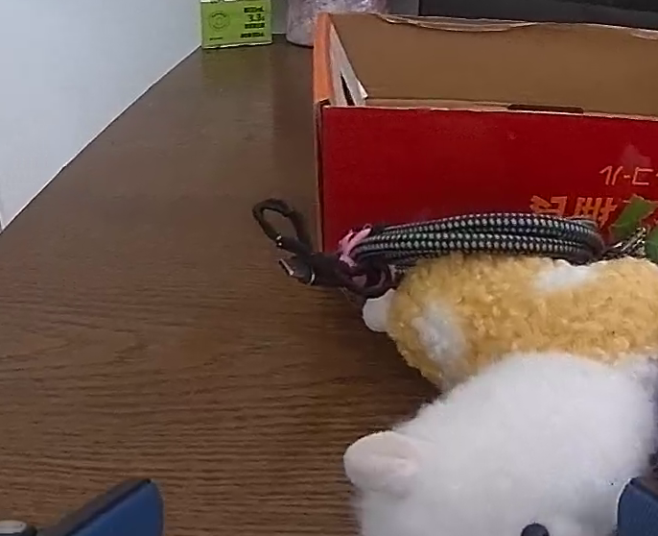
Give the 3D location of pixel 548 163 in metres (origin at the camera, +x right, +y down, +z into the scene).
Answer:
(0.090, -0.044, 0.285)

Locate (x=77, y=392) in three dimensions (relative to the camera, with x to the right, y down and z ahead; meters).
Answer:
(-0.090, 0.043, 0.242)

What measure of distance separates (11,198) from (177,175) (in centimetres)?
64.1

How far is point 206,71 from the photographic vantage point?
0.623 m

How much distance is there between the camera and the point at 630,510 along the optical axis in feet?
0.390

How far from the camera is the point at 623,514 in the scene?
0.398 feet

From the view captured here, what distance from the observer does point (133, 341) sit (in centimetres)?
26.9

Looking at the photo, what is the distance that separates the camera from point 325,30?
0.409m

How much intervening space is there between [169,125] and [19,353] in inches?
10.48

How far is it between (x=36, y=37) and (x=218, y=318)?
2.310ft

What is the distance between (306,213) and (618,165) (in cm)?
15.4

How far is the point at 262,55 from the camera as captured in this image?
67.0 cm

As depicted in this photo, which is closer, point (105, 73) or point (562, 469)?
point (562, 469)

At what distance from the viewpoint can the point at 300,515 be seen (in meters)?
0.194

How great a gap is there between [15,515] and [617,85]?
0.480 meters

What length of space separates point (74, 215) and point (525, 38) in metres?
0.324

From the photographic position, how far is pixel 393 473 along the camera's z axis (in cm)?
15.0

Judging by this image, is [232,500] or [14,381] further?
[14,381]

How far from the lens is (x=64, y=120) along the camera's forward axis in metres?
0.873

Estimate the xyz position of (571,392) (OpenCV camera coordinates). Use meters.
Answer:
(0.057, 0.029, 0.161)

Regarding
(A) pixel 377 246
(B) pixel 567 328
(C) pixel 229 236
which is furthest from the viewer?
(C) pixel 229 236

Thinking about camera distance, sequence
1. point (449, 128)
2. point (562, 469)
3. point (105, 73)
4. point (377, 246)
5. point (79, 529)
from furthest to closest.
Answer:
1. point (105, 73)
2. point (449, 128)
3. point (377, 246)
4. point (562, 469)
5. point (79, 529)

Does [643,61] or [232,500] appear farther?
[643,61]
